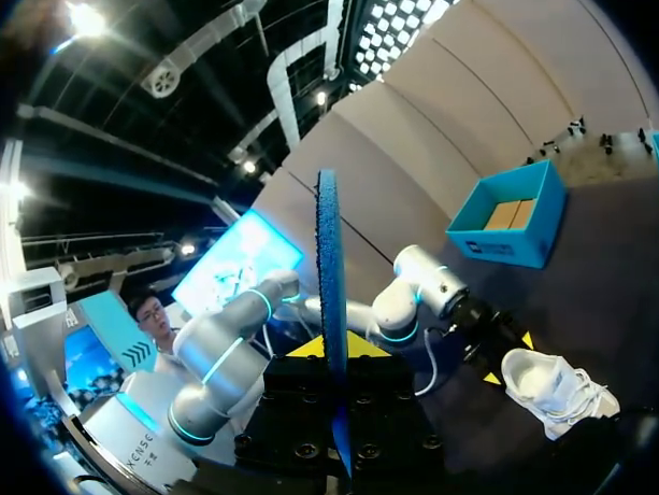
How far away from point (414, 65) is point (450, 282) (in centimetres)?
235.0

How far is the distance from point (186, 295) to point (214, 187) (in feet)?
17.026

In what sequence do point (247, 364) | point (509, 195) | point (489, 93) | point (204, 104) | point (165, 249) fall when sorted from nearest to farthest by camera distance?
point (247, 364) < point (509, 195) < point (489, 93) < point (204, 104) < point (165, 249)

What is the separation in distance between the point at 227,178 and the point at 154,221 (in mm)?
2510

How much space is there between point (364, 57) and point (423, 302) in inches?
251.17

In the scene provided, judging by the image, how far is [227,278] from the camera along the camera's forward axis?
5.542 ft

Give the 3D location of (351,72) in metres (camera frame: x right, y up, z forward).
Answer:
(0.538, 4.918, 4.968)

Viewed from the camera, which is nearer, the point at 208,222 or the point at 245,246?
the point at 245,246

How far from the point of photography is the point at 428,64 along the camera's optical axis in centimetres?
156.5

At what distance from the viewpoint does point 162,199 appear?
4198 mm

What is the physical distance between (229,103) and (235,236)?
4001 mm

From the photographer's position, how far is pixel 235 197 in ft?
21.871

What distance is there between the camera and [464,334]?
0.352 metres

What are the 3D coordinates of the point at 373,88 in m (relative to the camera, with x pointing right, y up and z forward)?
(0.414, 1.565, 1.805)

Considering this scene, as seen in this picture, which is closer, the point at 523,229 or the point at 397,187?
the point at 523,229

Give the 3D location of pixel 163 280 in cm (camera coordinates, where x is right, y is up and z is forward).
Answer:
(-471.1, -90.8, 513.2)

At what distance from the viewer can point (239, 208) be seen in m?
6.693

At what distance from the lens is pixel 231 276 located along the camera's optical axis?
170.7 cm

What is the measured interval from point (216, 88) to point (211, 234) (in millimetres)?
4210

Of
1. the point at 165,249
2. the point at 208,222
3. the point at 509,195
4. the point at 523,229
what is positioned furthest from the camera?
the point at 208,222

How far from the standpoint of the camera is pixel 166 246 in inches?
203.31

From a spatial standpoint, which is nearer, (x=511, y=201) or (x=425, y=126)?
(x=511, y=201)

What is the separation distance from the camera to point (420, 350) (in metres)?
0.623
